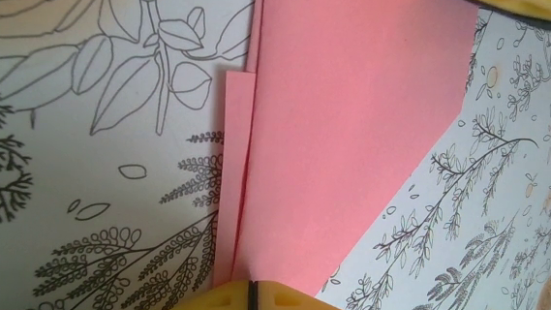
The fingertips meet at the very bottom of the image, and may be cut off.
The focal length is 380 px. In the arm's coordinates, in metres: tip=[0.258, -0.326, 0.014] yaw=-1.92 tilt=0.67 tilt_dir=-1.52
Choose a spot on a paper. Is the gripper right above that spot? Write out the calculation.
Paper: pixel (364, 54)
Spot straight below the gripper: (245, 296)
Gap right in the picture ≈ 0.041 m
Gap up in the picture ≈ 0.060 m
Picture right, in the arm's axes = (cos(yaw), sin(yaw)) = (cos(-1.92), sin(-1.92)) = (-0.342, -0.940)
Picture up, in the arm's axes = (-sin(yaw), cos(yaw)) = (0.940, -0.342)
Move = gap right * picture right + gap up * picture up = 0.041 * (-0.342, -0.940) + 0.060 * (0.940, -0.342) = (0.042, -0.059) m
Target = tip + move = (0.258, -0.326) + (0.042, -0.059) = (0.300, -0.385) m
Distance to move = sqrt(0.042^2 + (-0.059)^2) = 0.072 m
Lined up (within 0.02 m)? 0.072 >= 0.02, so no
